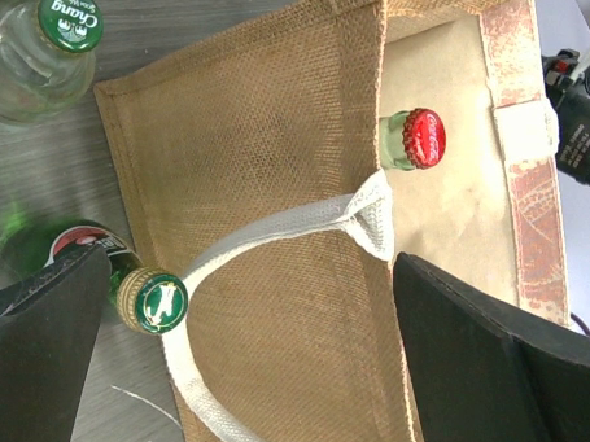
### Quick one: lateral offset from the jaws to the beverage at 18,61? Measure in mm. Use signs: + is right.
-102

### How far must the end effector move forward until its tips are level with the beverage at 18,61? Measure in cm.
10.4

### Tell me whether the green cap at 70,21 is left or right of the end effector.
left

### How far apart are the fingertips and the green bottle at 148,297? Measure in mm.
75

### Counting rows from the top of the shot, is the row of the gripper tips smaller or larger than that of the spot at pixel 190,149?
Larger

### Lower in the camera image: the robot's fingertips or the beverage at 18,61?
The robot's fingertips

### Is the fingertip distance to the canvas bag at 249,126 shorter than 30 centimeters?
Yes

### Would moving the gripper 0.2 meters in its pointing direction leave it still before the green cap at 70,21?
No

